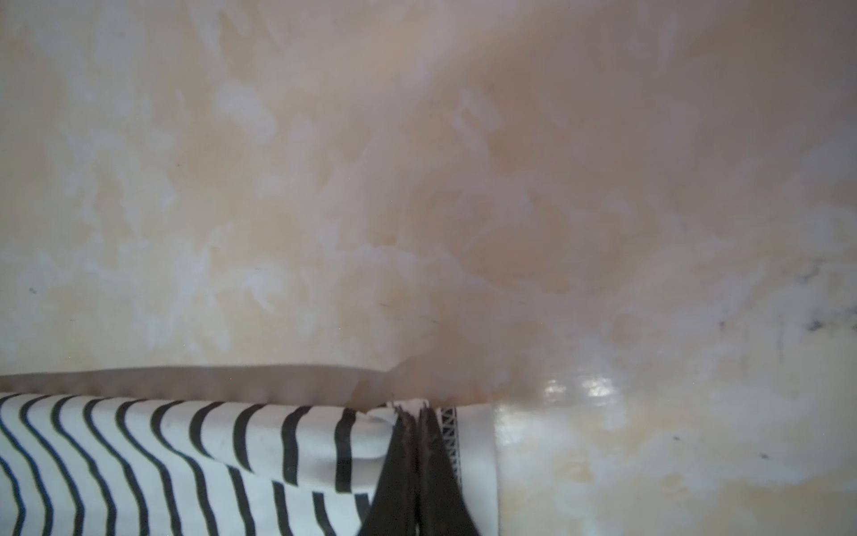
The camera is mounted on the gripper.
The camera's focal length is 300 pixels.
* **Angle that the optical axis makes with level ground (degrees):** 77
